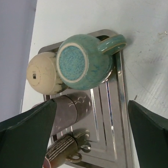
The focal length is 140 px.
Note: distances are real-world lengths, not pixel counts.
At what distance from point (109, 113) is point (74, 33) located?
20.7 cm

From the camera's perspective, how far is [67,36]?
1.192 feet

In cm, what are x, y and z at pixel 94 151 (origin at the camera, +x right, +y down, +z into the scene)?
(2.6, 17.7, 36.9)

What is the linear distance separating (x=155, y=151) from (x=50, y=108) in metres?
0.10

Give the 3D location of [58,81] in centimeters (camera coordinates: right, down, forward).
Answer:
(-5.4, -0.4, 31.4)

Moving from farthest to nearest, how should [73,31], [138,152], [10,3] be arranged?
[10,3], [73,31], [138,152]

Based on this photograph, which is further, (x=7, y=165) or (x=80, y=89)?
(x=80, y=89)

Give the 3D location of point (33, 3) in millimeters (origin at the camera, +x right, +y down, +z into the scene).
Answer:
(-142, -228, 421)

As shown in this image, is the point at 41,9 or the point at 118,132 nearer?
the point at 118,132

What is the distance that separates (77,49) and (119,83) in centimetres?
11.3

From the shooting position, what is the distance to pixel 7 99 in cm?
50.9

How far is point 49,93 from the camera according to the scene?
0.33 meters

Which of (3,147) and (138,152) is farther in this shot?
(138,152)

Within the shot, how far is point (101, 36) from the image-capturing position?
0.974 ft

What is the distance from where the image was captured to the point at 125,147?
313mm

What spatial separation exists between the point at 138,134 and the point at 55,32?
1.141 ft

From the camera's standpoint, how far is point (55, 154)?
0.36 metres

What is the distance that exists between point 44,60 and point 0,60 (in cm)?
19.9

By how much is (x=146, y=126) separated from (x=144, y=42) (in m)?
0.21

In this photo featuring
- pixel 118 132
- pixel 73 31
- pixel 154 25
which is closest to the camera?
pixel 154 25

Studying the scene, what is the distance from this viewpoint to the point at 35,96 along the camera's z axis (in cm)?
48.4

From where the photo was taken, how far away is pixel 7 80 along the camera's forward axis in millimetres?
476

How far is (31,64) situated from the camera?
0.32 meters
